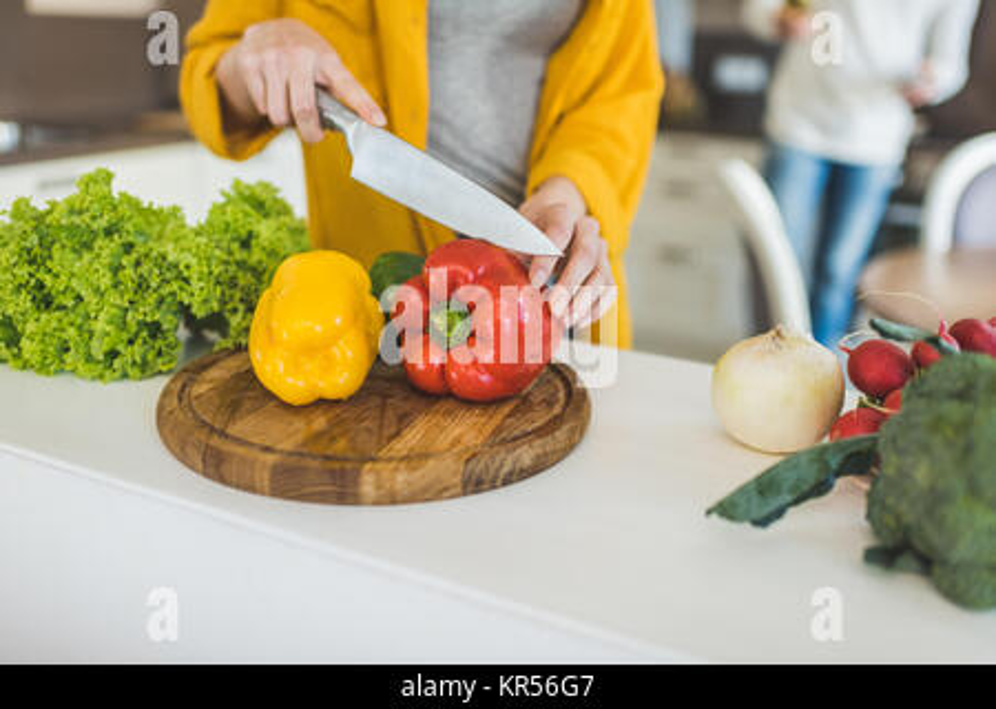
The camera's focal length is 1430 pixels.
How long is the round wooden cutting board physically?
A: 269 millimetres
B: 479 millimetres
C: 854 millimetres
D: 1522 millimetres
A

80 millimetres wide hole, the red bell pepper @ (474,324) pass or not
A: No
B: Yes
A

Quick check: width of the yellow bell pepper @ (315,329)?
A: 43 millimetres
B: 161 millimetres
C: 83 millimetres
C

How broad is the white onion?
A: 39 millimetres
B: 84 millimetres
B

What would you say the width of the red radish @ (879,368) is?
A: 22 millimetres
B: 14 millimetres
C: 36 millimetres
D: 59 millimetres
C

